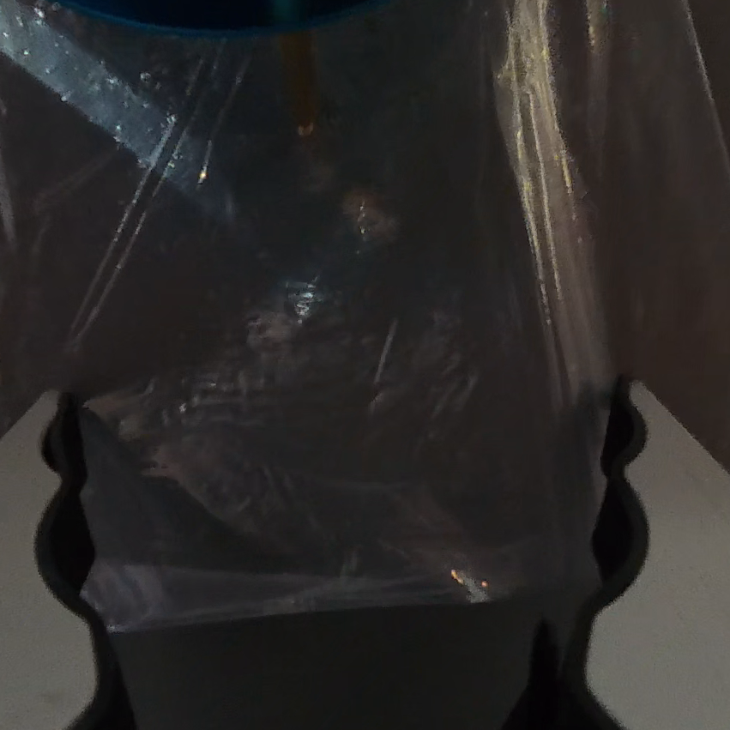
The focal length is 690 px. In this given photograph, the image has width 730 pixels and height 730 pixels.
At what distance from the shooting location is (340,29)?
0.166 metres

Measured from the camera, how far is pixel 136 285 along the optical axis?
153 mm

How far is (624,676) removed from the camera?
0.069m

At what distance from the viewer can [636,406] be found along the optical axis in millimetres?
121

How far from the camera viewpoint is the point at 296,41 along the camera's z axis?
0.152 metres

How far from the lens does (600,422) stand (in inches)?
5.82

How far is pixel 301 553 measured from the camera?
0.141 meters

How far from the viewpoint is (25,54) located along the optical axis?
0.538 feet

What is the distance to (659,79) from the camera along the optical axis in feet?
0.538
